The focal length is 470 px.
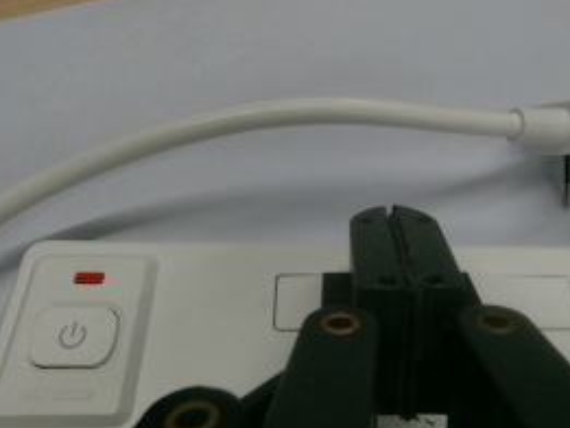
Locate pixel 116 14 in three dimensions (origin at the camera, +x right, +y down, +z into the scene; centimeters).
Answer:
(-6.9, -8.3, 20.5)

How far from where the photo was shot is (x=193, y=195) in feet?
0.52

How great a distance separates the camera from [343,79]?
0.18 m

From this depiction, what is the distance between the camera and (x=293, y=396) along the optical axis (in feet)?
0.19

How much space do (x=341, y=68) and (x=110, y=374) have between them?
136mm

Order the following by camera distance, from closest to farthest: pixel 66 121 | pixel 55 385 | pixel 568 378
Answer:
pixel 568 378 → pixel 55 385 → pixel 66 121

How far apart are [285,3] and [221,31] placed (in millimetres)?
32

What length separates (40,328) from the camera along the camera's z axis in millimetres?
110

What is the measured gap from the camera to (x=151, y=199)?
0.16 m

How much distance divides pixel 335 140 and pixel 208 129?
0.06 meters

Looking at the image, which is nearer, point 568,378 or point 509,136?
point 568,378

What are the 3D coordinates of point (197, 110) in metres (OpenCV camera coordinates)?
(-0.031, -0.038, 0.177)

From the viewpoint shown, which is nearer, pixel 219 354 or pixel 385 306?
pixel 385 306

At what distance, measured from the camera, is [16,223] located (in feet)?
0.51

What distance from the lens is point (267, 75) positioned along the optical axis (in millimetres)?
185

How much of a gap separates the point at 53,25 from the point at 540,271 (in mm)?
202

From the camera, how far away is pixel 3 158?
169 mm

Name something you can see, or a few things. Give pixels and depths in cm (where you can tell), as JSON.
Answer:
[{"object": "strip", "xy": [551, 300], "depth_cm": 10.8}, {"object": "cord", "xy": [206, 132]}, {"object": "rounded power button", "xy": [70, 337], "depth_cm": 10.9}]
